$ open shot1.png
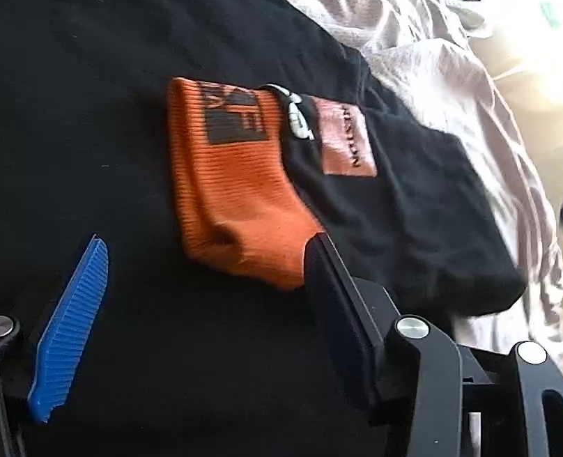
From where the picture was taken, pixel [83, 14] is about fourteen centimetres away.
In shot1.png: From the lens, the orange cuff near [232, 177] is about seventeen centimetres away.
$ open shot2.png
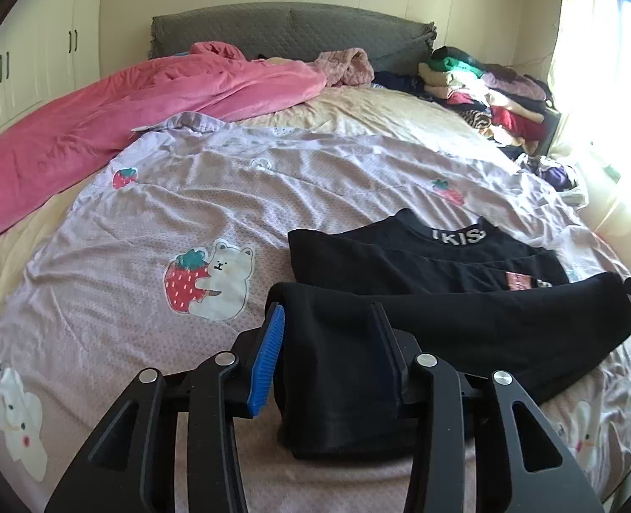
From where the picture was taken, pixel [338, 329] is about sixteen centimetres away.
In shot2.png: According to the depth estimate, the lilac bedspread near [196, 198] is thirty-two centimetres from the camera.
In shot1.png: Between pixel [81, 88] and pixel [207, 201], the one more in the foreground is pixel [81, 88].
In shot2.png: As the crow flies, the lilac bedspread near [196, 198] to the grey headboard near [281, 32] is one hundred seventy-eight centimetres.
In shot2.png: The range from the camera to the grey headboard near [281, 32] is one hundred thirty-one centimetres.
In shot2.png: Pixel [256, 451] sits thirteen centimetres from the camera.
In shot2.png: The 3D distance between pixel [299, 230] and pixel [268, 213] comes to six centimetres.
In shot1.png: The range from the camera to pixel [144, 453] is twelve centimetres.
